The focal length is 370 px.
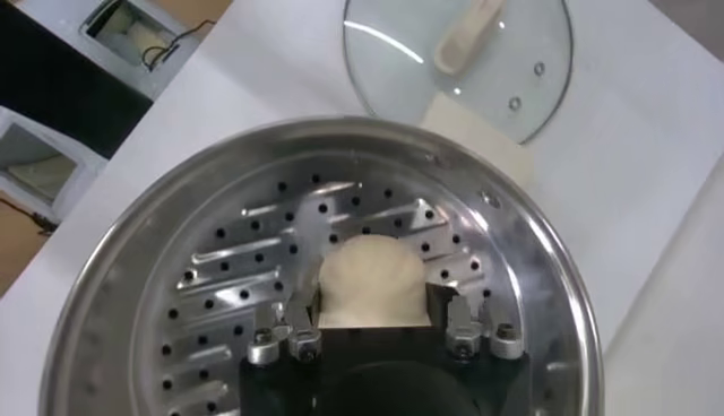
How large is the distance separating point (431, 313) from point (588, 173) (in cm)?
35.2

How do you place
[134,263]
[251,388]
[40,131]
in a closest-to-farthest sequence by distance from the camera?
[251,388], [134,263], [40,131]

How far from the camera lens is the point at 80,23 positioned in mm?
880

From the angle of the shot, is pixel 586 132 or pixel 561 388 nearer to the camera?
pixel 561 388

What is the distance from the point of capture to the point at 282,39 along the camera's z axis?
421mm

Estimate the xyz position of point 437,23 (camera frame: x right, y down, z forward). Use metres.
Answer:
(0.087, -0.229, 0.443)

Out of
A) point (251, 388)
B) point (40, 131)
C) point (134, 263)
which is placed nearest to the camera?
point (251, 388)

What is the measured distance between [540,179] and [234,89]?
37.2 cm

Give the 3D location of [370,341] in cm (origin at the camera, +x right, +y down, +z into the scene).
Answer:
(0.2, 5.4, 15.7)

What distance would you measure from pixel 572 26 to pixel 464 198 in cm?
36.3

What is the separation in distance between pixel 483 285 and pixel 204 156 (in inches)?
8.34

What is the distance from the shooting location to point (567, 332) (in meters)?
0.228

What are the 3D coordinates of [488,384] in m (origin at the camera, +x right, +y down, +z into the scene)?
(0.044, 0.061, 0.133)

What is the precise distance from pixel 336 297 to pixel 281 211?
84 millimetres

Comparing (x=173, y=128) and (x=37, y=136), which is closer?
(x=173, y=128)

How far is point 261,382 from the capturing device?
134mm

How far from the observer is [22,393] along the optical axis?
37.5cm

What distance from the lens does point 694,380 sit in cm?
46.2

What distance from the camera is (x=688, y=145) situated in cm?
48.3

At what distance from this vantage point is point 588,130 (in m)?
0.466

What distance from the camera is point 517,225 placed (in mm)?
235

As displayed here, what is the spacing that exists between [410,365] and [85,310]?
171 mm

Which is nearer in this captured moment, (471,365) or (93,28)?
(471,365)
